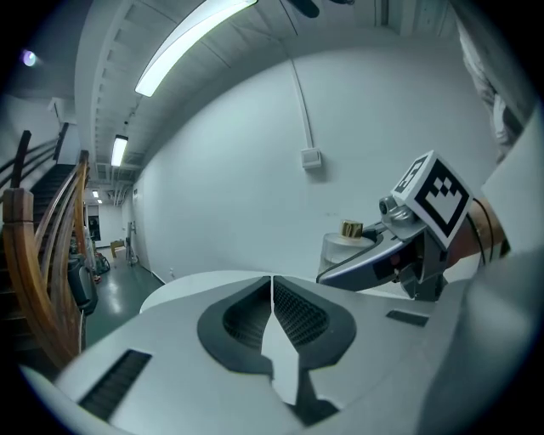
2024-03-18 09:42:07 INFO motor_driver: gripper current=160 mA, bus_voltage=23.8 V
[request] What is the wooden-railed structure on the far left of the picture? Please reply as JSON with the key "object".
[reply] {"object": "staircase"}
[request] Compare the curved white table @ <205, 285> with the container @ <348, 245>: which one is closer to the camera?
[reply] the container
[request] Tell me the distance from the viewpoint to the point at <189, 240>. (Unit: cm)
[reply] approx. 108.5 centimeters
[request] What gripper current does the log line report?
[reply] The log line reports a gripper current of 160 mA.
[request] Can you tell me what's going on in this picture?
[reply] A fisheye view shows gripper fingers in front of a white surface, with a second gripper carrying a patterned cube on the right, and a staircase and hallway on the left.
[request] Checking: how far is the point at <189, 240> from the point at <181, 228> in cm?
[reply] approx. 19.2 centimeters
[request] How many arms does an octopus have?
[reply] An octopus has eight arms.
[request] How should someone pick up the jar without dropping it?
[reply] Grip its body gently but firmly.
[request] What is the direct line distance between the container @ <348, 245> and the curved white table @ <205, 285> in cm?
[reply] approx. 70.6 centimeters
